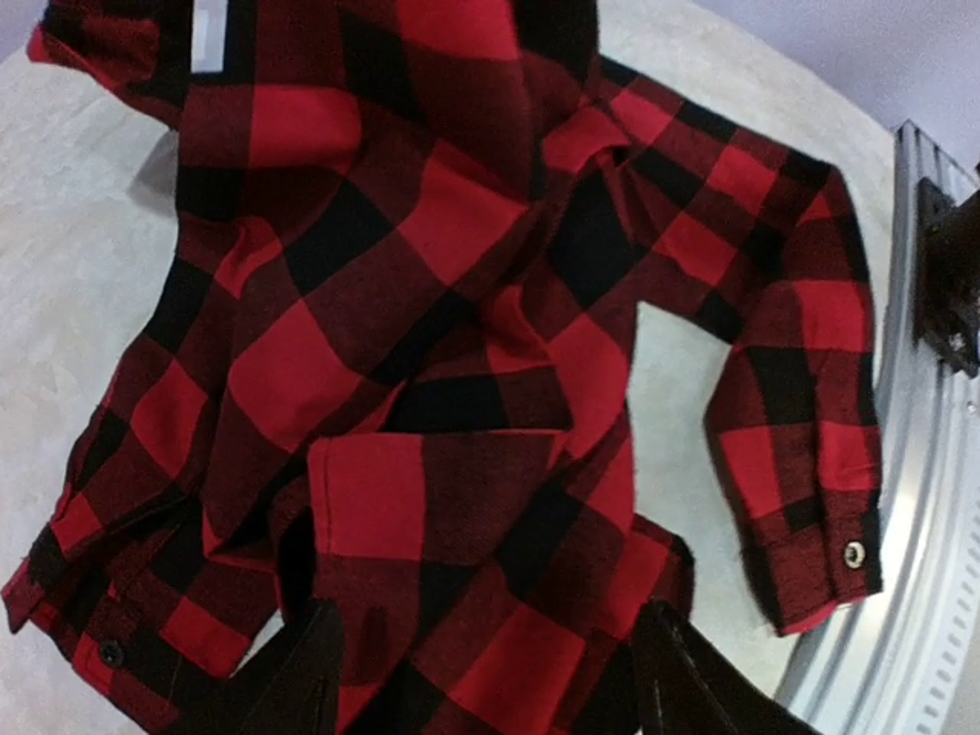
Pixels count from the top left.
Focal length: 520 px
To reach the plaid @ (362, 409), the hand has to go left.
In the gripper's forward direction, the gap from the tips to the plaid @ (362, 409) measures 3 inches.
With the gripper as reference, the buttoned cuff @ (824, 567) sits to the right.
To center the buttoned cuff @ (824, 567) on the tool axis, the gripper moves 6 inches right and 3 inches down.
